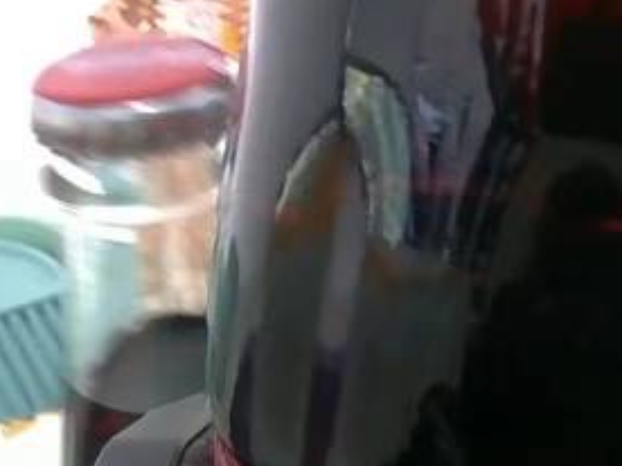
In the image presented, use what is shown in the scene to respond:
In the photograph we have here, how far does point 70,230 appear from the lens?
0.139m

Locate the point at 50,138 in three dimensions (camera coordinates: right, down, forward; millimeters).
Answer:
(-35, -13, 129)

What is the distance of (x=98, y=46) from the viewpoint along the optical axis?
0.450 feet

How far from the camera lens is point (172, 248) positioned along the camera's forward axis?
0.457 feet

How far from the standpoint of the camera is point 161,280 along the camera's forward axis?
0.141 metres

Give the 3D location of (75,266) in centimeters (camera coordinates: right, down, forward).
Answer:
(-3.6, 0.6, 14.2)

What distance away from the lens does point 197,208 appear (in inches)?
5.42

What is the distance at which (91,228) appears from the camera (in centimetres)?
13.6

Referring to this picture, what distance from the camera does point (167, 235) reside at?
138 mm

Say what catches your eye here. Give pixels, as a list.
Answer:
- dark glass cola bottle [575,296]

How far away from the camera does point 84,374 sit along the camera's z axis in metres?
0.148
